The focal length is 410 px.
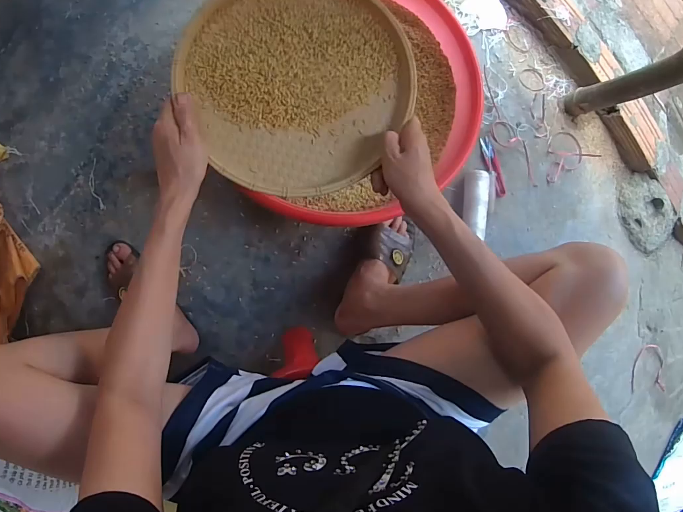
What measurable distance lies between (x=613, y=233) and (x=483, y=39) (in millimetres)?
535

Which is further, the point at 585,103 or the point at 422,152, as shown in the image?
the point at 585,103

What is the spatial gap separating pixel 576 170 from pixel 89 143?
1002 millimetres

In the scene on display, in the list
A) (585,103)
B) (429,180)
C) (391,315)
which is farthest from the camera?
(585,103)

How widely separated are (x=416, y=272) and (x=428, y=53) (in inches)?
15.62

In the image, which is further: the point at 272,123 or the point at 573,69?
the point at 573,69

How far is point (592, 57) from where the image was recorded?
2.267ft

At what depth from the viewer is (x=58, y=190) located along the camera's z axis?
60.7 centimetres

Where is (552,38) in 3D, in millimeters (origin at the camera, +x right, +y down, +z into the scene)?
(488, -467, 725)

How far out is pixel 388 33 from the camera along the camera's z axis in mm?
425

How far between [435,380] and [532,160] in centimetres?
54.0

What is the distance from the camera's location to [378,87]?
430mm

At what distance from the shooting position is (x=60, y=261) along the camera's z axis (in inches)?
24.49

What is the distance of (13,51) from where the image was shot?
576mm

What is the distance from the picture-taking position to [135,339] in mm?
346

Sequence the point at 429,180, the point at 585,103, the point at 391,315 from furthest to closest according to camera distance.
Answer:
the point at 585,103, the point at 391,315, the point at 429,180

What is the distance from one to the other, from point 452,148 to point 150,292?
485 millimetres

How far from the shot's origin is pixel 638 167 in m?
0.77

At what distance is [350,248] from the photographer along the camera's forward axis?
705 mm

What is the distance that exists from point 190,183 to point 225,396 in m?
0.25

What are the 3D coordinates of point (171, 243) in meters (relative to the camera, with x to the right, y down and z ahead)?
(-0.168, -0.009, 0.377)

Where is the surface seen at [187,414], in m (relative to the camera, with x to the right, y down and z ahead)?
(-0.168, 0.184, 0.411)
